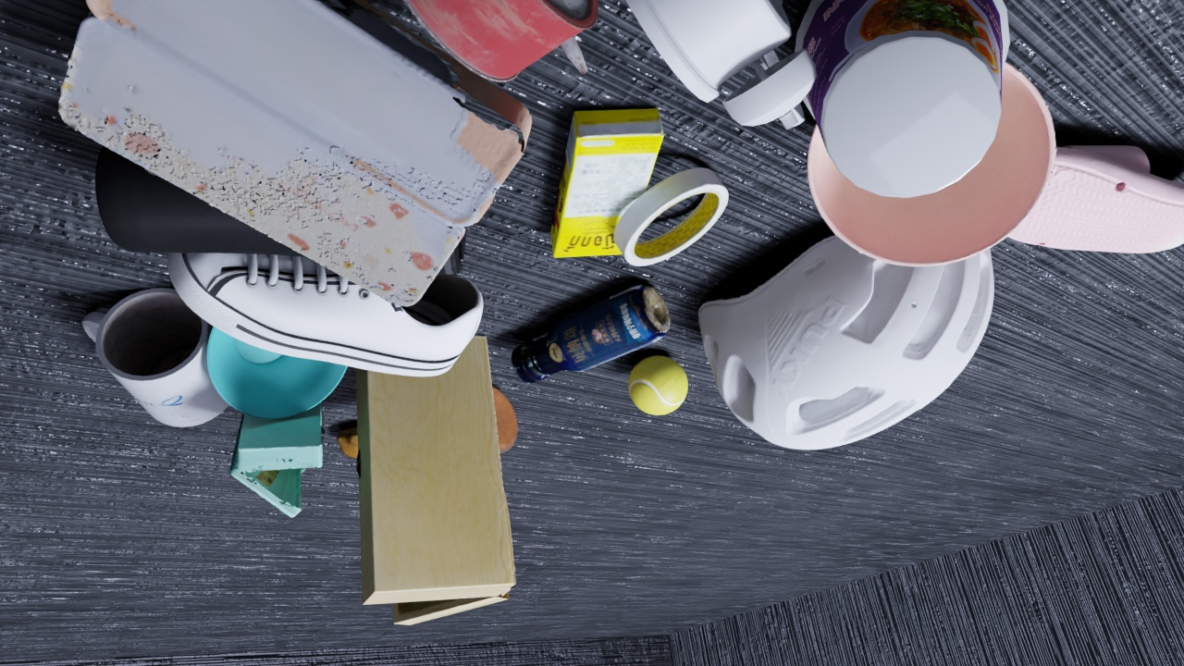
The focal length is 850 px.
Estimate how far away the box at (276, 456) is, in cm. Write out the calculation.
Edge pixels: (291, 417), (291, 517)
True size across the view ≈ 9.1 cm
Size in the image = 517 − 417 = 100 px
Distance = focal length × true size ÷ size in the image = 850 × 9.1 ÷ 100 = 77.3 cm
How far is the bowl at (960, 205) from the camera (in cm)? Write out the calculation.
Edge pixels: (818, 212), (1054, 132)
True size across the view ≈ 16.9 cm
Size in the image = √((1054 − 818)² + (212 − 132)²) = 249 px
Distance = focal length × true size ÷ size in the image = 850 × 16.9 ÷ 249 = 57.7 cm
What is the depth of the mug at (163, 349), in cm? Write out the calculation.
Edge pixels: (130, 294), (200, 425)
True size across the view ≈ 12.4 cm
Size in the image = √((200 − 130)² + (425 − 294)²) = 149 px
Distance = focal length × true size ÷ size in the image = 850 × 12.4 ÷ 149 = 70.7 cm
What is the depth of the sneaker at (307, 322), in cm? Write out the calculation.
Edge pixels: (172, 284), (480, 322)
True size across the view ≈ 23.9 cm
Size in the image = √((480 − 172)² + (322 − 284)²) = 310 px
Distance = focal length × true size ÷ size in the image = 850 × 23.9 ÷ 310 = 65.5 cm
